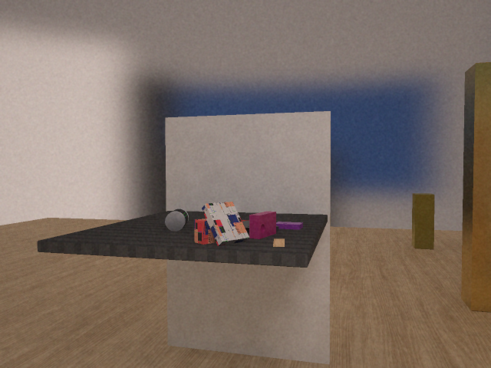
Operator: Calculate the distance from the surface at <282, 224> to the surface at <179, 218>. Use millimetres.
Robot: around 311 millimeters
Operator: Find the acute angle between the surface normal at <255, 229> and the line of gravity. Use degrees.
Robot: around 90°
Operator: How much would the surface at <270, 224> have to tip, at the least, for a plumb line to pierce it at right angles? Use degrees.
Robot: around 90°
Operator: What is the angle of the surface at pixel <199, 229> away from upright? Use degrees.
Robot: around 0°
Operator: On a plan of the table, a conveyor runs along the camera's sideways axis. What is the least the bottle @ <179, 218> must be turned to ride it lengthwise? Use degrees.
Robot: around 89°
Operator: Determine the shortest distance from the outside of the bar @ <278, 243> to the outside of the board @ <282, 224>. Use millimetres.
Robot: around 192 millimeters
